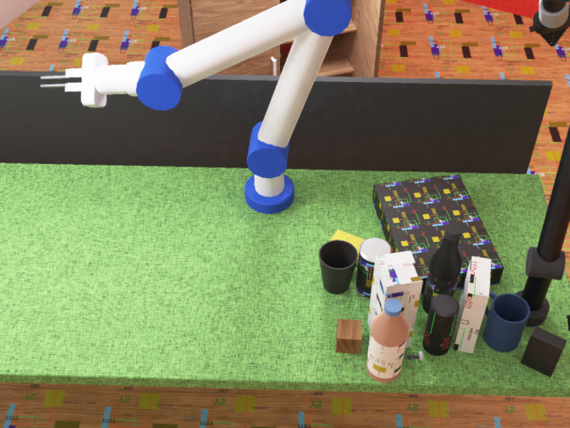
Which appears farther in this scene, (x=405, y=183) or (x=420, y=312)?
(x=405, y=183)

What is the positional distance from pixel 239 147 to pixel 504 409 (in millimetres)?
1107

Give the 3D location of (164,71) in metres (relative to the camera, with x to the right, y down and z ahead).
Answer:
(-0.229, -0.271, 1.516)

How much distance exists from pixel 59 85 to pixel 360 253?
27.84 inches

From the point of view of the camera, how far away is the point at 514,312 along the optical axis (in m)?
1.565

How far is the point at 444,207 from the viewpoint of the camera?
1.760 metres

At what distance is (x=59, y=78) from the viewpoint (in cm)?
164.3

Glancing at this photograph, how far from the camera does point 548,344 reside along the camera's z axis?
4.802ft

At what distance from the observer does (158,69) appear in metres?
1.516

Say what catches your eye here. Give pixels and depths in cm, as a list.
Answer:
- can (440, 324): 147.7 cm
- block (348, 336): 152.8 cm

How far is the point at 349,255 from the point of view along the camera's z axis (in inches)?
64.84

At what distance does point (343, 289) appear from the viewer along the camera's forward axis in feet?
5.418

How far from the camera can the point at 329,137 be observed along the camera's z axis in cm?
199.4

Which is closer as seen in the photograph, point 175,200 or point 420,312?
point 420,312

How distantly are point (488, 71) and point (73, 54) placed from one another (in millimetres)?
1861

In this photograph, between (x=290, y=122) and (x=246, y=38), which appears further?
(x=290, y=122)

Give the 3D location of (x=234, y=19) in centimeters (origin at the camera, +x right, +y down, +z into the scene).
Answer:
(-16.6, -63.1, 258.2)

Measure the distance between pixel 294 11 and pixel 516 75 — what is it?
2.261m
